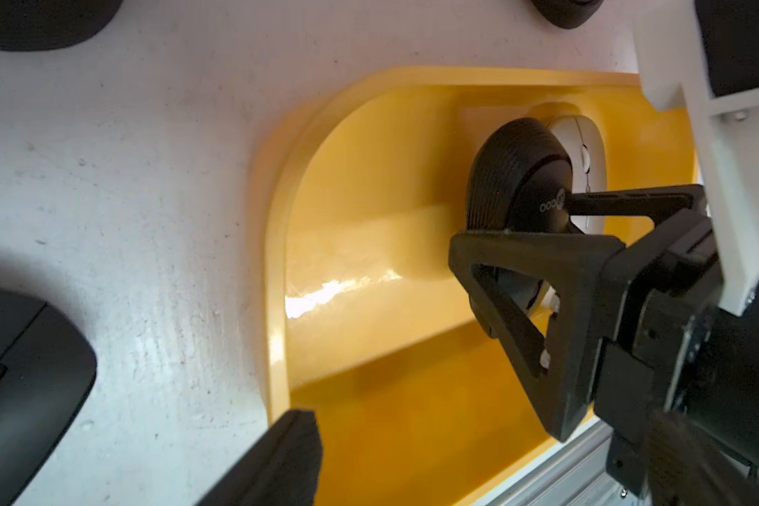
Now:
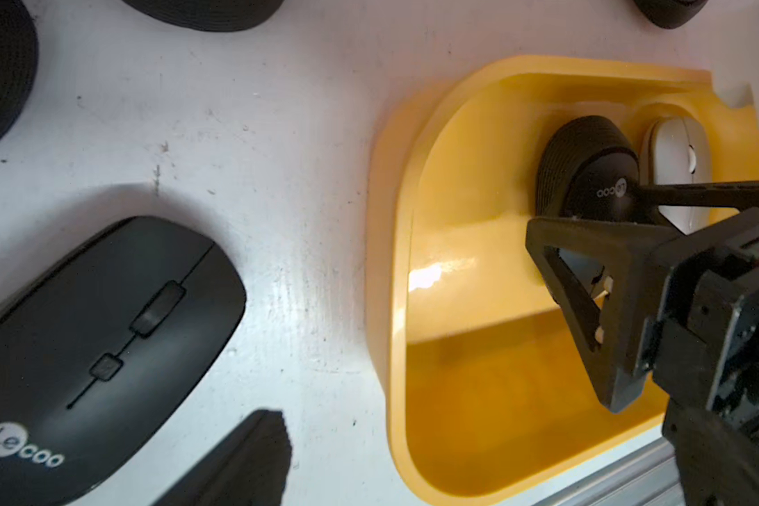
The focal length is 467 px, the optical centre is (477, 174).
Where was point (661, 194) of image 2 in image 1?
[575, 203]
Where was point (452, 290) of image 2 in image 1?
[357, 316]
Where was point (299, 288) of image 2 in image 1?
[170, 340]
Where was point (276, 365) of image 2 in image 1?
[148, 431]
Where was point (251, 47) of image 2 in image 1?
[81, 66]
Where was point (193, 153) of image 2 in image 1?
[10, 198]
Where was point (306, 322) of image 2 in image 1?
[184, 376]
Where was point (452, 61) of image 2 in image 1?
[340, 71]
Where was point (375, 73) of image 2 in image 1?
[248, 89]
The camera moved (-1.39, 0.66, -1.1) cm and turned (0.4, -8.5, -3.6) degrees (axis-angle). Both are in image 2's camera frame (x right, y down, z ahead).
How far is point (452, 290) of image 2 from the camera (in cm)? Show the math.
In image 1: (357, 316)
Lens distortion: small, but non-square pixels can throw off triangulation
Estimated depth ≈ 23.3 cm
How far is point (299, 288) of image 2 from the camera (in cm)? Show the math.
In image 1: (170, 340)
Lens distortion: small, but non-square pixels can throw off triangulation
Estimated depth ≈ 19.5 cm
